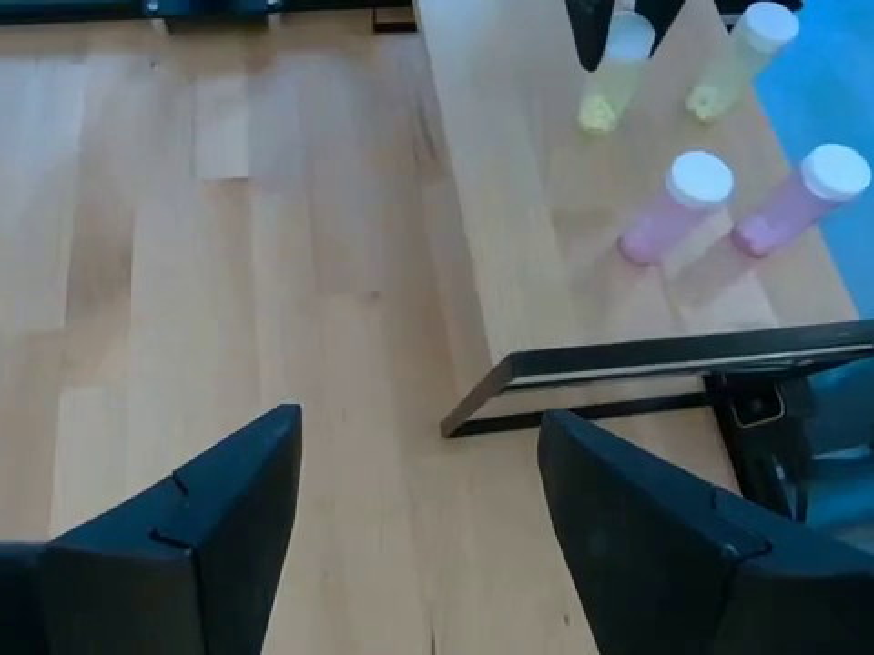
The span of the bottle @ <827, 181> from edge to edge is 23 millimeters.
